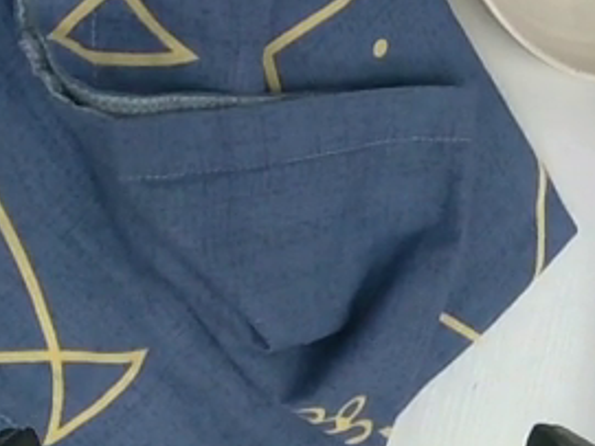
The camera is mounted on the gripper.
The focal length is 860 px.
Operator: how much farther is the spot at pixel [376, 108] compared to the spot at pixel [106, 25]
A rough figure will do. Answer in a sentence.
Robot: Relative to the spot at pixel [106, 25], the spot at pixel [376, 108] is further back by 0.05 metres.
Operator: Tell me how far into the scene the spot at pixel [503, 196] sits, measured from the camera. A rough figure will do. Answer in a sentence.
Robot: Along the camera's viewing axis, the spot at pixel [503, 196] is 0.36 metres out.
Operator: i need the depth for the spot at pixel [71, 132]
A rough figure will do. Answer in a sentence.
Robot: Relative to the camera, the spot at pixel [71, 132] sits at a depth of 0.28 metres.
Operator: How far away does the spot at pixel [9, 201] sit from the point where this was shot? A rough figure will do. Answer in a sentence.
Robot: Measured from the camera, the spot at pixel [9, 201] is 0.28 metres away.
